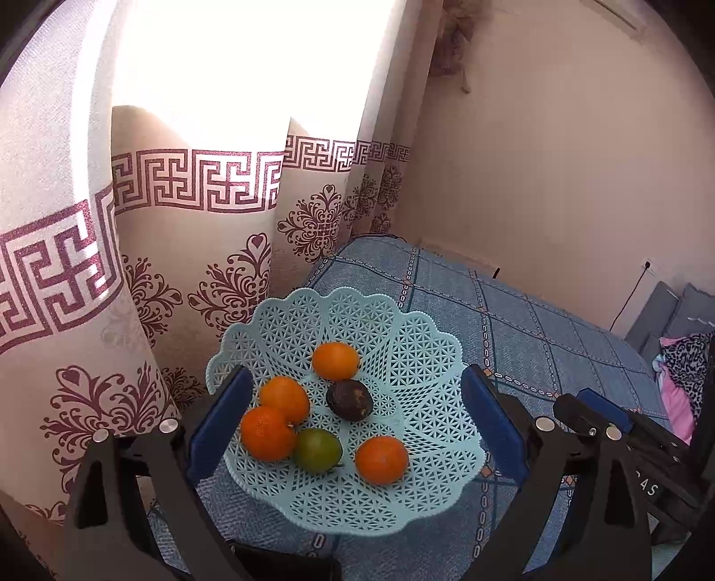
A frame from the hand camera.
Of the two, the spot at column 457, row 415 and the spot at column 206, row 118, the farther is the spot at column 457, row 415.
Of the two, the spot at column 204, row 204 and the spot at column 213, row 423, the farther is the spot at column 204, row 204.
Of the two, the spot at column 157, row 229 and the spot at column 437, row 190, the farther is the spot at column 437, row 190.
